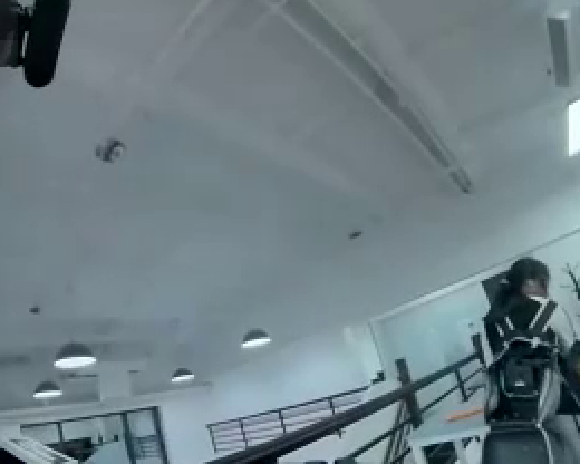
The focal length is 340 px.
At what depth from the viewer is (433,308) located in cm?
514.3

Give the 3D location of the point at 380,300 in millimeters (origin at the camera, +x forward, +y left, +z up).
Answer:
(5440, -1513, -1120)

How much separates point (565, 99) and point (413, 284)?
3.439m

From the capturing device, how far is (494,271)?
14.985 feet

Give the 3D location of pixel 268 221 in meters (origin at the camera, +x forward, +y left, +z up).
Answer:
(4.777, 0.298, 0.145)

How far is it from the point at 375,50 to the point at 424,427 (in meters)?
2.842

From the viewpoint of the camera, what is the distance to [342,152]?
3821 mm

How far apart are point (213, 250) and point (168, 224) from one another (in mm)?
990

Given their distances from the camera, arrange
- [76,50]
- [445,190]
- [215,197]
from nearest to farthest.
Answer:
[76,50], [215,197], [445,190]

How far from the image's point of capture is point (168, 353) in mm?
6789

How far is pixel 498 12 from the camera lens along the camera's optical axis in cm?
232.1

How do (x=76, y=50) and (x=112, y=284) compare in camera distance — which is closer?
(x=76, y=50)

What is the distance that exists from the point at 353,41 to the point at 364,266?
13.312ft

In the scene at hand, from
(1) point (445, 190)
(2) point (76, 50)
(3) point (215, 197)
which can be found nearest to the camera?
(2) point (76, 50)

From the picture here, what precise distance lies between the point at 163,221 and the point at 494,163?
4.630m

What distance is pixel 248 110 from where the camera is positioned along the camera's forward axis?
305.1 centimetres

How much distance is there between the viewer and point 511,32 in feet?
8.173

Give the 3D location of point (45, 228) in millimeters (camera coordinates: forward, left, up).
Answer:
(3631, 2867, 139)

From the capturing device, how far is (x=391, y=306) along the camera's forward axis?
529.9 cm

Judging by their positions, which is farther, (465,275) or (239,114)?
(465,275)

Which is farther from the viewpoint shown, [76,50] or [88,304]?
[88,304]

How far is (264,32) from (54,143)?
79.09 inches

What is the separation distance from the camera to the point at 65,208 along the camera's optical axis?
3.523 meters
